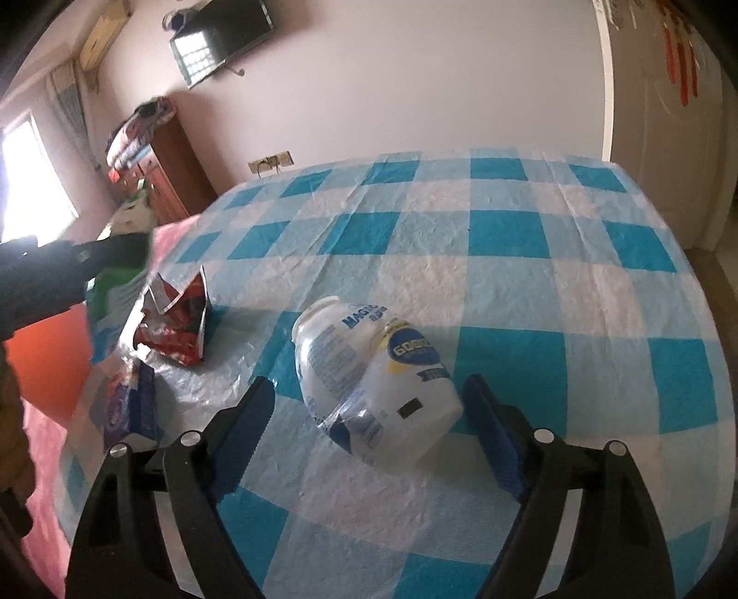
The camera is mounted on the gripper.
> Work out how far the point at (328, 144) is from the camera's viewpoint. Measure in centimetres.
Roughly 129.5 cm.
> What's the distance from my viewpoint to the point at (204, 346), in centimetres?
Around 18.3 cm.
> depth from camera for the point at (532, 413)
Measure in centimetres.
The point at (532, 413) sits about 10.2 cm away.
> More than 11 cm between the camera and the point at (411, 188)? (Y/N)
Y
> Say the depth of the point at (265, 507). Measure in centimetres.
Estimated at 10.2 cm.
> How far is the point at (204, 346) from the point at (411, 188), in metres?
Estimated: 0.223 m.
